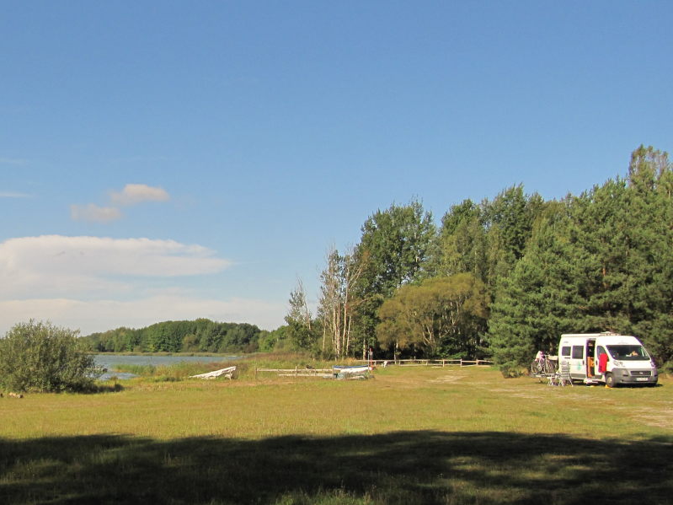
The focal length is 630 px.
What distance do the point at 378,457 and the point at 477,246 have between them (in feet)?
227

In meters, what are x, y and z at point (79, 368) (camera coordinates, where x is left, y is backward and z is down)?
(13.54, -32.99, 6.13)

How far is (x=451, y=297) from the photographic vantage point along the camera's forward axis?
2842 inches

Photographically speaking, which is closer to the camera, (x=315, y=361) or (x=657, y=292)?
(x=657, y=292)

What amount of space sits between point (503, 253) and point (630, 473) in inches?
2683

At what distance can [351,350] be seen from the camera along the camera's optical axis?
7962 cm

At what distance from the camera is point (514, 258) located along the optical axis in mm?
74826

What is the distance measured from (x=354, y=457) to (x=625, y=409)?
43.0 feet

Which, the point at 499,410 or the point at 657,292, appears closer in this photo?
the point at 499,410

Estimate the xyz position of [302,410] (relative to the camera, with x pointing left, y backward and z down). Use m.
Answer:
(1.11, -20.55, 5.20)

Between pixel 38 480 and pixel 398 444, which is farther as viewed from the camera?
pixel 398 444

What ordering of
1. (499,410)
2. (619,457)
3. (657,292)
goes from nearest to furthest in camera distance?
(619,457), (499,410), (657,292)

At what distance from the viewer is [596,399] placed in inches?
969

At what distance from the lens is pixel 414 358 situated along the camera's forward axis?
77.9 metres

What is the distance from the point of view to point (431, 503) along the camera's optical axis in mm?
7786

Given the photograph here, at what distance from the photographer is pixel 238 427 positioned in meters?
15.8

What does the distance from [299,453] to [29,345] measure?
25554mm

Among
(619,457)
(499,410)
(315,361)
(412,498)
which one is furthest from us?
(315,361)

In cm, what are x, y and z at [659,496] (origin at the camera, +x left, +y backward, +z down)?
(-417, -807, 315)

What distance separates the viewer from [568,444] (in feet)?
41.7

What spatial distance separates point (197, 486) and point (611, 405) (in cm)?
1747

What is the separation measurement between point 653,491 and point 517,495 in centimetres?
194

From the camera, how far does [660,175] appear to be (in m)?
55.1
